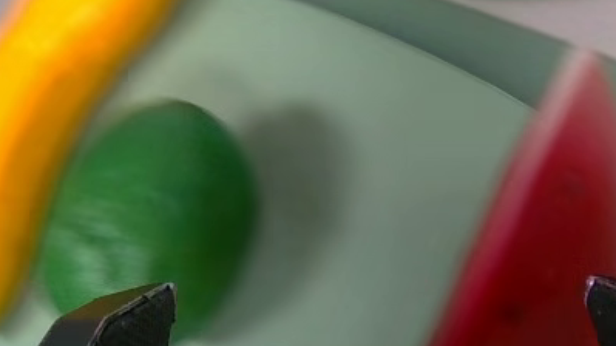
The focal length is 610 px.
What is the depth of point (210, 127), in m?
0.165
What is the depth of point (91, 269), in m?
0.159
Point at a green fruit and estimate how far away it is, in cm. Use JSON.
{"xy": [156, 207], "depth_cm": 15.7}
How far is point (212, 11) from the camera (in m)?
0.220
